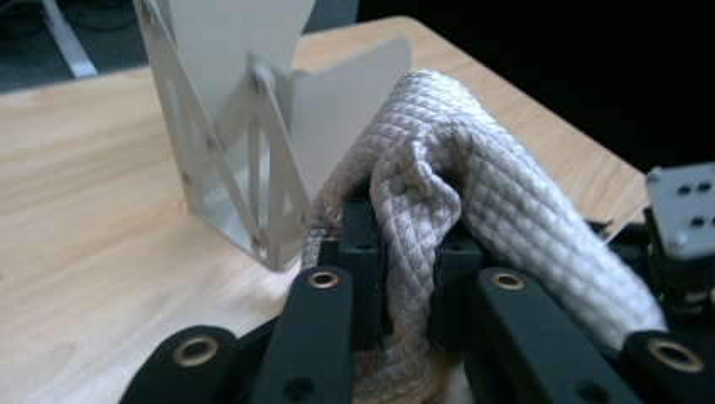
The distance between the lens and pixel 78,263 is 0.225 m.
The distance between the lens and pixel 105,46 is 1.348 m.
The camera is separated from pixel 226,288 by 0.233 m.
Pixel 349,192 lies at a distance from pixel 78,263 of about 0.211 m.
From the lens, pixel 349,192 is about 0.108 m away.
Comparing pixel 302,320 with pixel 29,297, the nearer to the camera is pixel 302,320.
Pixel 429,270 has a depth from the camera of 0.080 m.
